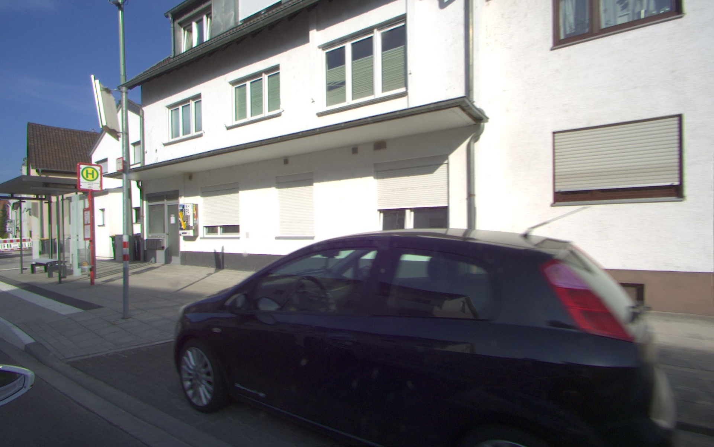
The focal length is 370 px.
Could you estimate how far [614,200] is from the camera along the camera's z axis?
20.5ft

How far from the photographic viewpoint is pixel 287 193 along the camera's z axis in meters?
9.90

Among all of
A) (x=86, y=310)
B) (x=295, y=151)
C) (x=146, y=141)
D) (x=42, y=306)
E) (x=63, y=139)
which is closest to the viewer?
(x=86, y=310)

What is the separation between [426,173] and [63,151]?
3364 centimetres

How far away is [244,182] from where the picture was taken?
35.4 ft

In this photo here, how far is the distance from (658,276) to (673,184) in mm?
1424

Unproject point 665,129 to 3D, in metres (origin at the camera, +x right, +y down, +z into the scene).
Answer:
(4.96, -1.56, 5.87)

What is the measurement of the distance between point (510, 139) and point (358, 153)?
3249mm

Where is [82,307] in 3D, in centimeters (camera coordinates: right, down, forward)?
(-477, 129, 634)

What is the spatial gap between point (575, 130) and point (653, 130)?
43.7 inches

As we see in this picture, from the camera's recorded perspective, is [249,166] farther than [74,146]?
No

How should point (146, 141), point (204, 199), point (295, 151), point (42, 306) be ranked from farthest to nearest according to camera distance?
1. point (146, 141)
2. point (204, 199)
3. point (295, 151)
4. point (42, 306)

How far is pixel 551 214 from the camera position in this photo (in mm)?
6732

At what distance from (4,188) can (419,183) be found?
38.5 ft

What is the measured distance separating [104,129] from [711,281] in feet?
30.9

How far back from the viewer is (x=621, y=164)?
6.18 metres

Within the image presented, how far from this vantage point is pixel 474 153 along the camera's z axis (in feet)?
22.7

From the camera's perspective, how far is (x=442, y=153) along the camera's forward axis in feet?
24.2

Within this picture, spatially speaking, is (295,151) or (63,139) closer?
(295,151)

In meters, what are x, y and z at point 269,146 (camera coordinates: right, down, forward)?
(-2.09, -1.92, 8.68)

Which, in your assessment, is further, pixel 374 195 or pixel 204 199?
pixel 204 199

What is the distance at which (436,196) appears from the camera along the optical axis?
24.8 feet

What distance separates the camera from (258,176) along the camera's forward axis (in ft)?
34.3
